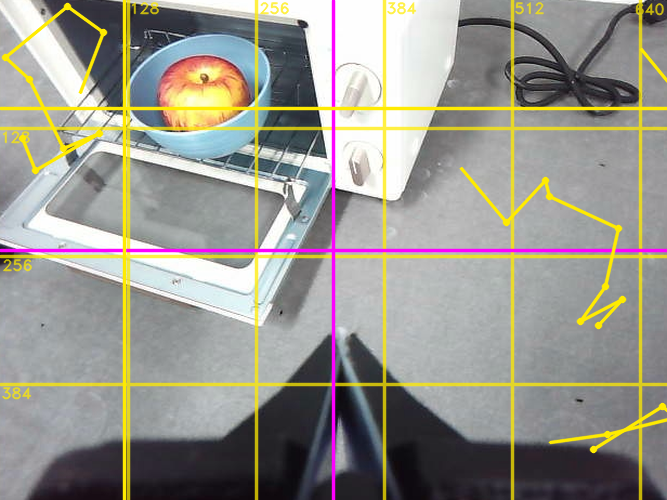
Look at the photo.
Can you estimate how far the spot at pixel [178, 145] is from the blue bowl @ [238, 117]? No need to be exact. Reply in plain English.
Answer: Approximately 0.05 m.
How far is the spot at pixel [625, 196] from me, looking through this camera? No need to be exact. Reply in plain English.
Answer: It's roughly 0.46 m from the lens.
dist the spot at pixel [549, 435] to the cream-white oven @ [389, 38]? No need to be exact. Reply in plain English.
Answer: It's about 0.30 m.
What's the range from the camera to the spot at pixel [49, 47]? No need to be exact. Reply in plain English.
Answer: Estimated at 0.46 m.
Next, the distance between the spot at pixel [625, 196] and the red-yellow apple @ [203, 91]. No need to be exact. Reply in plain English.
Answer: That's roughly 0.39 m.
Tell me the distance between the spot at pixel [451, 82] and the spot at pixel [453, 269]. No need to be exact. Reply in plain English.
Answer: 0.26 m
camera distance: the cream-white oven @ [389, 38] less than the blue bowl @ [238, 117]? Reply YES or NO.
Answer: YES
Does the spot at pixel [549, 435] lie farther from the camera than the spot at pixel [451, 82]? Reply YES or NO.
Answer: NO
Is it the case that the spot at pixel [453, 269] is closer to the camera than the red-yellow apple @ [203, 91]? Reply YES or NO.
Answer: NO
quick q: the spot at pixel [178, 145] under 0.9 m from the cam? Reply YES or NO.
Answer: YES
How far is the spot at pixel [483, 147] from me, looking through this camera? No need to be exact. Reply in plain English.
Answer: Around 0.51 m.
